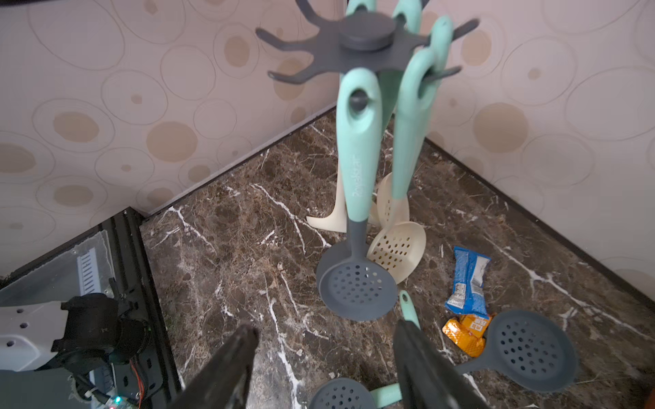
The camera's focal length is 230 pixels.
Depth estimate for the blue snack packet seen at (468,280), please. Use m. about 0.403 meters
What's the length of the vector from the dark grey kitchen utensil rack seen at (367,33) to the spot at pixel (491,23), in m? about 0.461 meters
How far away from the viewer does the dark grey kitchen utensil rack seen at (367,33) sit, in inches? about 4.1 inches
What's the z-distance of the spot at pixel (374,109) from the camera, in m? about 0.096 meters
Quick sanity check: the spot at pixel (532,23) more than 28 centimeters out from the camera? yes
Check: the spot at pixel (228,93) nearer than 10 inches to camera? no
